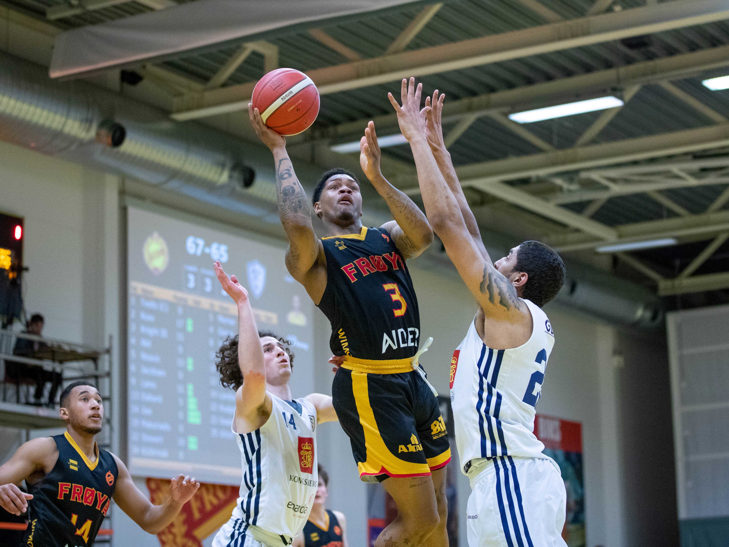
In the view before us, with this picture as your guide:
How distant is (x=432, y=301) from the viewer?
18.6 metres

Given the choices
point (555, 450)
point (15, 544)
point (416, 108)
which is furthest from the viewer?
point (555, 450)

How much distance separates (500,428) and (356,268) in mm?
1227

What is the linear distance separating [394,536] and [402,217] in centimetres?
157

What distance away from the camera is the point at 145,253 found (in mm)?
13737

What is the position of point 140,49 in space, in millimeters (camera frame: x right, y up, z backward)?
(-2325, 2324, -11031)

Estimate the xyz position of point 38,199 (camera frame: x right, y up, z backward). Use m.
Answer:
(-3.98, 0.90, -13.00)

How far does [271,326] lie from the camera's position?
15.1 m

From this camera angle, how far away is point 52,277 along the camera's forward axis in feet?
42.6

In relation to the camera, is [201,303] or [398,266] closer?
[398,266]

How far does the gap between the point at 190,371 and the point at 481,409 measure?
32.5 feet

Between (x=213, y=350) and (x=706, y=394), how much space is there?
11.3 meters

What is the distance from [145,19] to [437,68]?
3.37m

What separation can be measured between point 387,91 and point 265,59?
92.6 inches

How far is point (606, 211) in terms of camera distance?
20.2 meters

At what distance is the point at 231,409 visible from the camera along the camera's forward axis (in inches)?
575

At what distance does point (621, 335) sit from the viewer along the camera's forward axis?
2350 centimetres

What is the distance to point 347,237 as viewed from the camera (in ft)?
17.9

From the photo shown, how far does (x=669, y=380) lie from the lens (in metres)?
24.3

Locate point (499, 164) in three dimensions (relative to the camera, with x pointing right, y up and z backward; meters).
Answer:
(2.07, 1.66, -16.24)

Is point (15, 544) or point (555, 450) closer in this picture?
point (15, 544)

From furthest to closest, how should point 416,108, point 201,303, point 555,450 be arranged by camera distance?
point 555,450
point 201,303
point 416,108

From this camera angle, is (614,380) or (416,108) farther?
(614,380)
